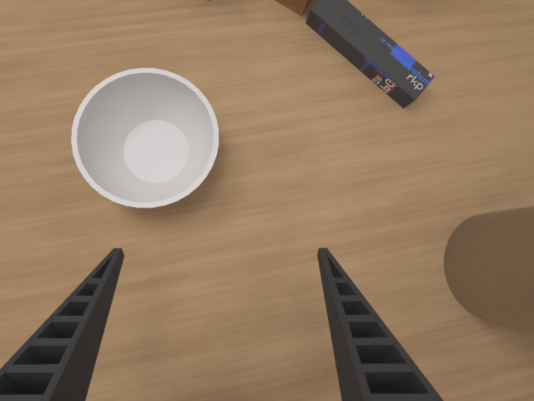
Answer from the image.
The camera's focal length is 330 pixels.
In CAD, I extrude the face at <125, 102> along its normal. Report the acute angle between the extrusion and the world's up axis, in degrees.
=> 61°.
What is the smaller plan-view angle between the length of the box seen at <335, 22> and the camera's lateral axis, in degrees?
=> 41°.
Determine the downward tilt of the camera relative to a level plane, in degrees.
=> 78°.
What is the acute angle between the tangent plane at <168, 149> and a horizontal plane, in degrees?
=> 0°.
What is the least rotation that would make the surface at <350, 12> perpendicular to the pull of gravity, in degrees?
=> 0°.
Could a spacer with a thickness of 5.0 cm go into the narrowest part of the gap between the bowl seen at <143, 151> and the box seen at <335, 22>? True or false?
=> True.
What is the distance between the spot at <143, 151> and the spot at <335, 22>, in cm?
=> 16.6 cm.
